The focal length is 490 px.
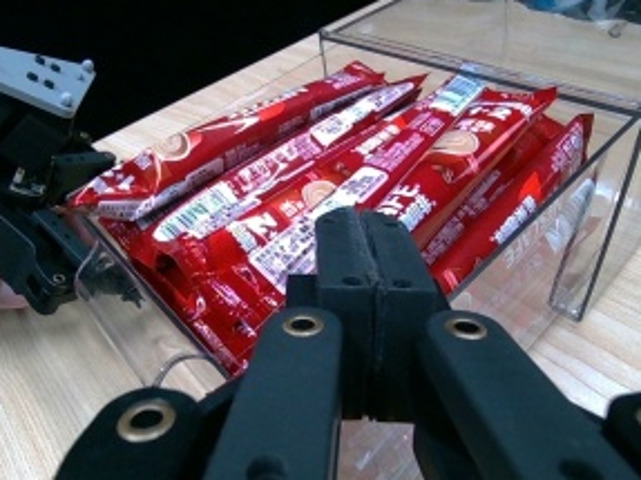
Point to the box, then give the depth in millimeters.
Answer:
(615, 210), 182 millimeters

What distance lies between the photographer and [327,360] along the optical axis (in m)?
0.066

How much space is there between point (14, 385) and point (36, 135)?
129mm

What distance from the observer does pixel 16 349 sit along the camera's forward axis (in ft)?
0.871

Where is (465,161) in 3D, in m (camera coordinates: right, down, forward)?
(0.047, -0.025, 0.157)

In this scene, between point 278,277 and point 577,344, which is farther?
point 577,344

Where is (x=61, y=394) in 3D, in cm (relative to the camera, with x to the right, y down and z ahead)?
(-12.9, 7.7, 24.0)

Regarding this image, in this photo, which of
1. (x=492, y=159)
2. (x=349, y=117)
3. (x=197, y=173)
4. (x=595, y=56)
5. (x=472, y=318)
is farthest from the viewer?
(x=595, y=56)

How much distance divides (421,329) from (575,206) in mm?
122

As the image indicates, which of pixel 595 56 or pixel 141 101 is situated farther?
pixel 141 101

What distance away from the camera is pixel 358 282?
0.272ft

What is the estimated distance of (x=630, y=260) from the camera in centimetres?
24.9

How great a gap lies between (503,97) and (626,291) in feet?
0.401

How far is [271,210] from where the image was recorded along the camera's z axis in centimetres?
15.3

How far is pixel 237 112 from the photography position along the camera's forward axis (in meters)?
0.194

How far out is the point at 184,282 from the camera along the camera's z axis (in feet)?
0.545

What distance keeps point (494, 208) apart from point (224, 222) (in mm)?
85

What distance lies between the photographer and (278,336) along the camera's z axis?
7.1 cm

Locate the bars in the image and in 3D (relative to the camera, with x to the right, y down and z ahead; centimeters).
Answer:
(291, 177), at (-1.1, -2.3, 17.8)
